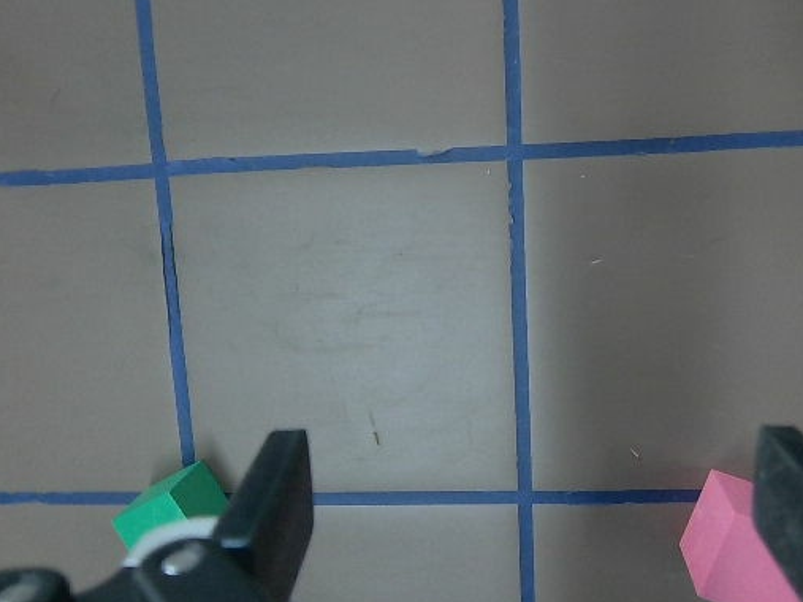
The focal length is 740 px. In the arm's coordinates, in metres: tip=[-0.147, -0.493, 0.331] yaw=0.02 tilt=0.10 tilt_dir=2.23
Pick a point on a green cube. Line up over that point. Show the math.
Green cube: pixel (189, 495)
Where the gripper would land: (538, 258)
Error right in the image ~ -0.236 m
Error up in the image ~ -0.157 m
Image right, in the arm's axes = (cos(yaw), sin(yaw)) = (cos(0.02), sin(0.02)) = (1.000, 0.020)
Image up, in the arm's axes = (-sin(yaw), cos(yaw)) = (-0.020, 1.000)
Move = error right * image right + error up * image up = -0.236 * (1.000, 0.020) + (-0.157) * (-0.020, 1.000) = (-0.233, -0.162) m
Target = tip + move = (-0.147, -0.493) + (-0.233, -0.162) = (-0.380, -0.655) m
Length of the move = sqrt((-0.233)**2 + (-0.162)**2) = 0.284 m
Lined up to begin with (within 0.02 m)? 0.284 >= 0.02, so no
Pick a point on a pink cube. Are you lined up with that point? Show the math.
Pink cube: pixel (735, 571)
Where the gripper would land: (538, 258)
Error right in the image ~ 0.118 m
Error up in the image ~ -0.184 m
Image right, in the arm's axes = (cos(yaw), sin(yaw)) = (cos(0.02), sin(0.02)) = (1.000, 0.020)
Image up, in the arm's axes = (-sin(yaw), cos(yaw)) = (-0.020, 1.000)
Move = error right * image right + error up * image up = 0.118 * (1.000, 0.020) + (-0.184) * (-0.020, 1.000) = (0.122, -0.182) m
Target = tip + move = (-0.147, -0.493) + (0.122, -0.182) = (-0.025, -0.675) m
Length of the move = sqrt(0.122**2 + (-0.182)**2) = 0.219 m
Lined up (within 0.02 m)? 0.219 >= 0.02, so no
